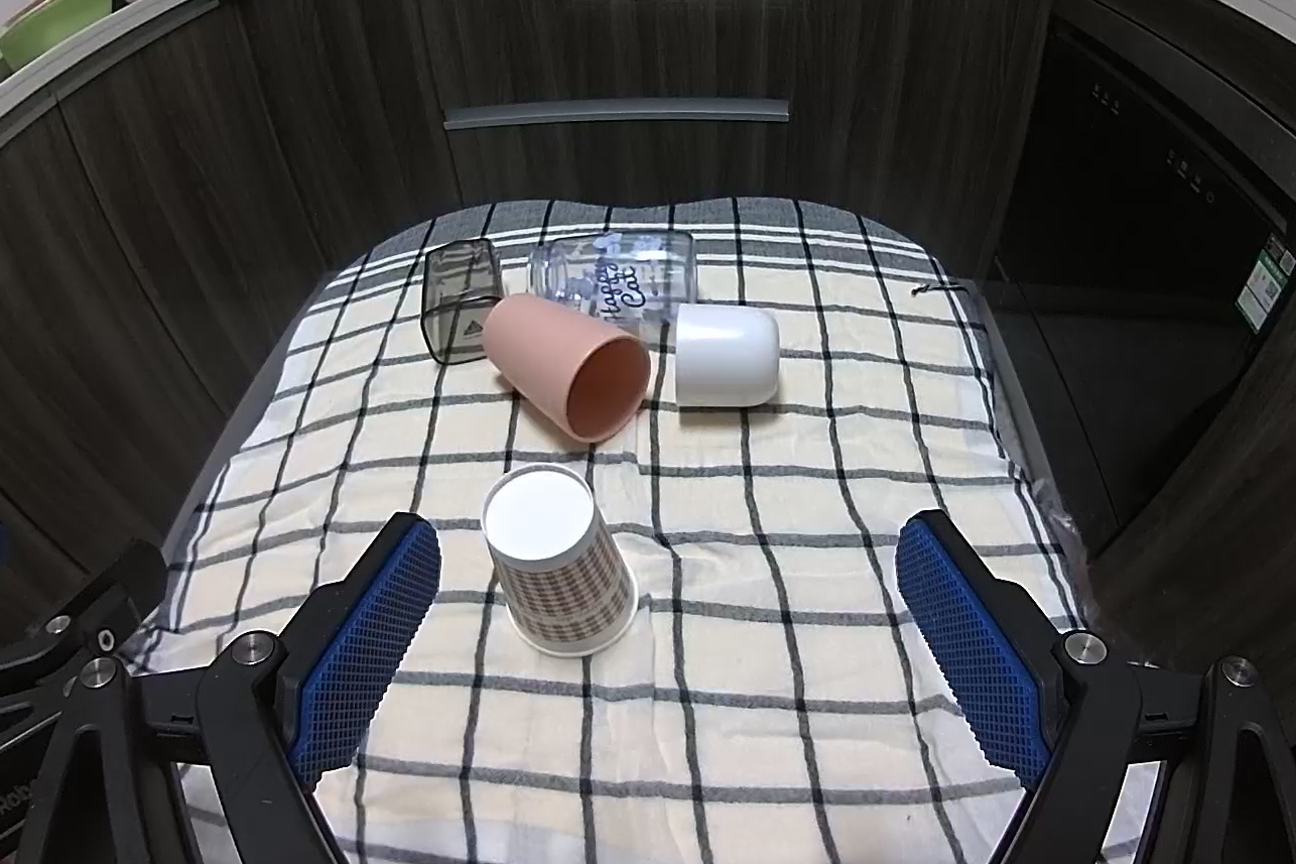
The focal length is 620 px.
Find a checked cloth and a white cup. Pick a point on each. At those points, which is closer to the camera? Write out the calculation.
Checked cloth: at (761, 781), depth ≈ 24.3 cm
White cup: at (728, 349), depth ≈ 38.2 cm
Compare the depths: 24.3 < 38.2
Closer: checked cloth
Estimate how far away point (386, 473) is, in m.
0.387
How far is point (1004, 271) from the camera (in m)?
1.014
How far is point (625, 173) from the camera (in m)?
1.052
